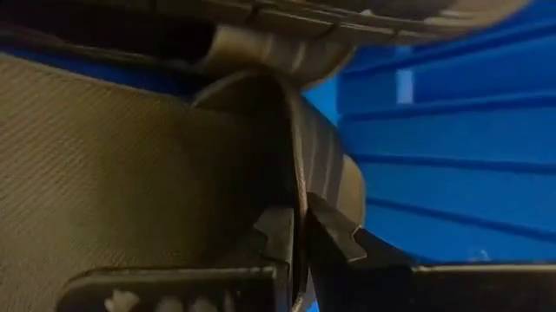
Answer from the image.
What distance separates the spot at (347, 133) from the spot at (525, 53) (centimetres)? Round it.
Around 12 centimetres
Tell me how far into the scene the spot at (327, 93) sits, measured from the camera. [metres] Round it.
Around 0.22 metres
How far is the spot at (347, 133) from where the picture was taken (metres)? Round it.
Around 0.23 metres
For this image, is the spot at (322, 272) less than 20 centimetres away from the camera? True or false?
True
